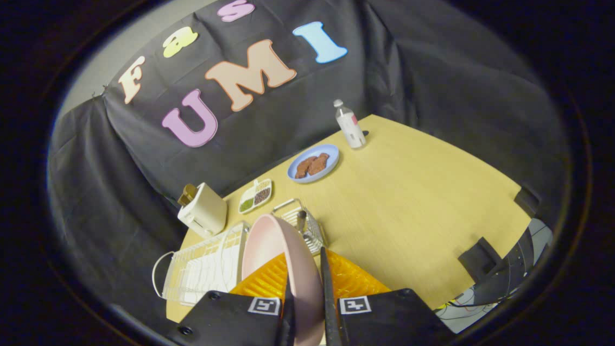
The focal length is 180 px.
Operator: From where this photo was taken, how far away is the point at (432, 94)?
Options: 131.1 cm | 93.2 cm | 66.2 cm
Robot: 66.2 cm
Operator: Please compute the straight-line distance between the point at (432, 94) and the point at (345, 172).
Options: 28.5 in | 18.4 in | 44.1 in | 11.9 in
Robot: 28.5 in
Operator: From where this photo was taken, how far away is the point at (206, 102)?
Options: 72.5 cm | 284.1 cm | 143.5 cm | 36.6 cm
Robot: 72.5 cm
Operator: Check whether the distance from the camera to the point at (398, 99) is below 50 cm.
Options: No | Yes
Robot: No
